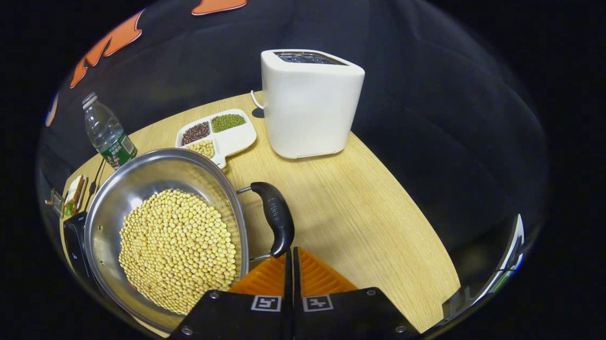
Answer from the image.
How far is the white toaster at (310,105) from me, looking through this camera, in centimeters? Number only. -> 18
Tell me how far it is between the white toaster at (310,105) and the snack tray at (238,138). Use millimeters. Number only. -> 152
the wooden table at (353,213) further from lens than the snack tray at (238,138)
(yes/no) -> No
